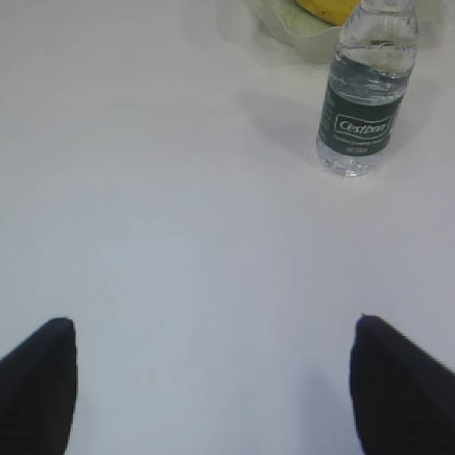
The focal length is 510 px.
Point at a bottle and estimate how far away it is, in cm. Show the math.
Position in the image: (376, 50)
Edge pixels: (331, 65), (405, 88)
Size in pixels = √((405 − 331)² + (88 − 65)²) = 77 px
Actual size ≈ 5.6 cm
Distance = focal length × actual size / size in pixels = 510 × 5.6 / 77 = 37.1 cm
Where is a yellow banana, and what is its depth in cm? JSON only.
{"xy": [332, 3], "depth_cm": 57.0}
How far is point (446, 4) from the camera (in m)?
0.595
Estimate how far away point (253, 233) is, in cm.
40.9
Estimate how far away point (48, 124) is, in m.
0.505
